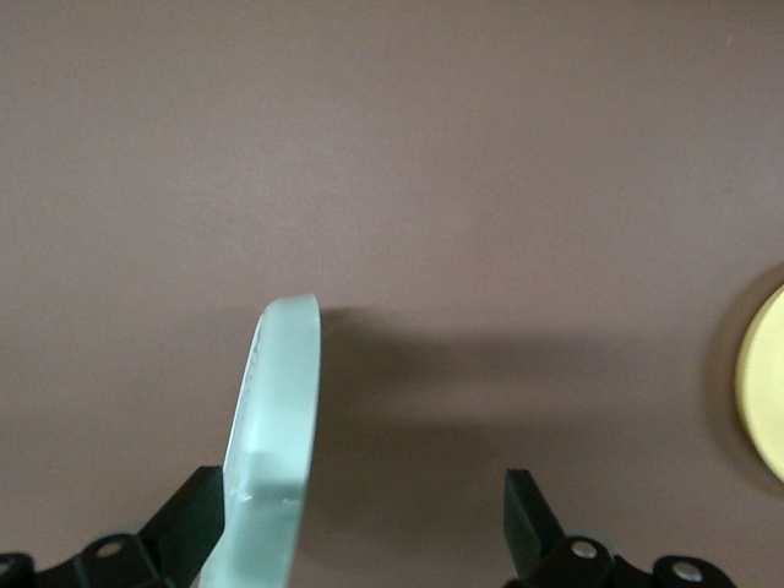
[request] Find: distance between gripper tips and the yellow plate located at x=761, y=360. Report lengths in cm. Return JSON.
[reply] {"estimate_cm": 30}
